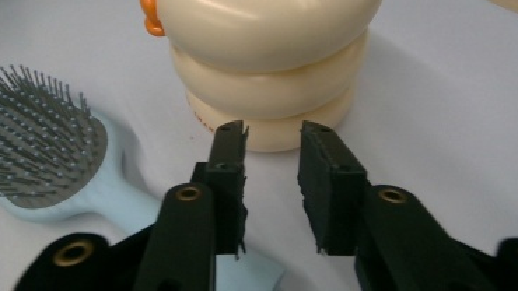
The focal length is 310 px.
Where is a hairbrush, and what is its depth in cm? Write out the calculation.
Position in the image: (32, 148)
Endpoints: (15, 214), (87, 104)
Span in the image = √((87 − 15)² + (214 − 104)²) = 131 px
Real span ≈ 7.3 cm
Depth = focal length × real span / span in the image = 310 × 7.3 / 131 = 17.3 cm
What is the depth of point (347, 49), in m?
0.131
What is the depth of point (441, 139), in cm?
17.4
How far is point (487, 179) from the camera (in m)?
0.159
